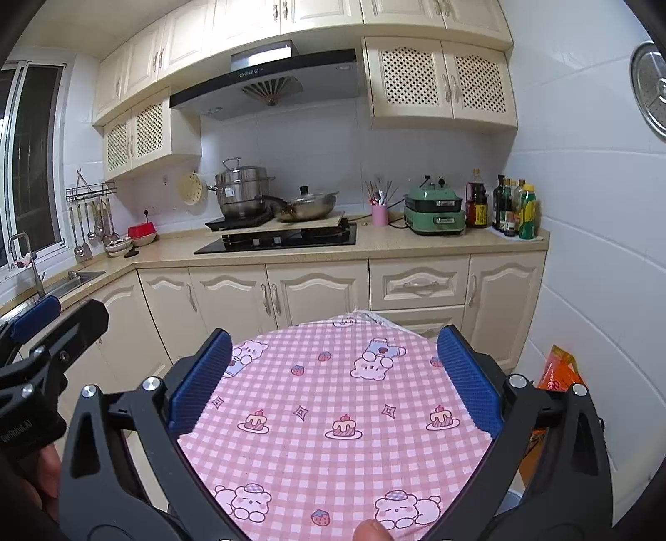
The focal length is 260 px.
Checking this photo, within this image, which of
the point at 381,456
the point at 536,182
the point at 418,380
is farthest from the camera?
the point at 536,182

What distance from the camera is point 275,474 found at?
0.824 feet

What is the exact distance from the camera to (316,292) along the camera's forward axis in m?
1.015

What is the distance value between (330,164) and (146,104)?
4.178 feet

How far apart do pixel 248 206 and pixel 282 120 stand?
0.592 m

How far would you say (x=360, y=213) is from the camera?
57.70 inches

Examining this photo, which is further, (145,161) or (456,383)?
(145,161)

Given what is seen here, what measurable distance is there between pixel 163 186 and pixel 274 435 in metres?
1.870

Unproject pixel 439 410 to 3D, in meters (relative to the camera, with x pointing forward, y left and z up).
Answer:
(0.339, -0.170, -0.249)

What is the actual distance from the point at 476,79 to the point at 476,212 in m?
0.685

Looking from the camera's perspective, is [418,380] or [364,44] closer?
[418,380]

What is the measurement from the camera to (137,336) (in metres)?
1.064

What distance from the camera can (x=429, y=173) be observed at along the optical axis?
1.354m

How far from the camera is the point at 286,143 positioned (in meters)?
1.389

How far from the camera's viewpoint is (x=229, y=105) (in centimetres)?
116.9

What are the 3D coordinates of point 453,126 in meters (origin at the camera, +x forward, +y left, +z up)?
(1.150, -0.640, 0.701)

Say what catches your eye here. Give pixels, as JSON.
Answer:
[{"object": "orange bag", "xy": [560, 371]}]

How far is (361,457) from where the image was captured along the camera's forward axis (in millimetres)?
277
